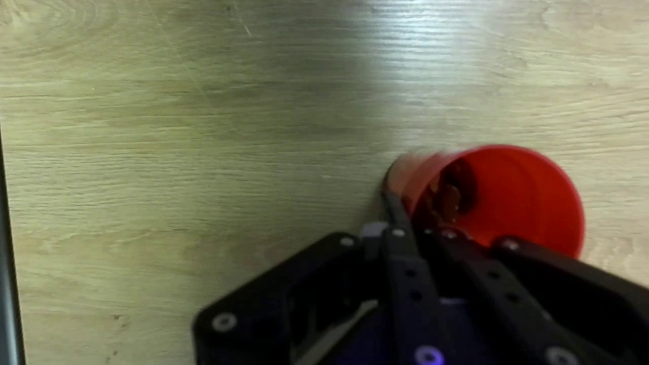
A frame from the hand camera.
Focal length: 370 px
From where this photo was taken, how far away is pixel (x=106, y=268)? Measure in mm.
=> Its depth is about 280 millimeters.
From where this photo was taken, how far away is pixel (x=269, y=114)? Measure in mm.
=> Its depth is about 259 millimeters.
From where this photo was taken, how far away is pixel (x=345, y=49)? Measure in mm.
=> Its depth is about 252 millimeters.
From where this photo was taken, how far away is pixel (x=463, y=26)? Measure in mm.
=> Its depth is about 248 millimeters.
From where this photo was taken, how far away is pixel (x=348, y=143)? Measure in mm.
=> Its depth is about 262 millimeters.
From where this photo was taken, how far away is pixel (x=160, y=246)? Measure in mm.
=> Its depth is about 276 millimeters.
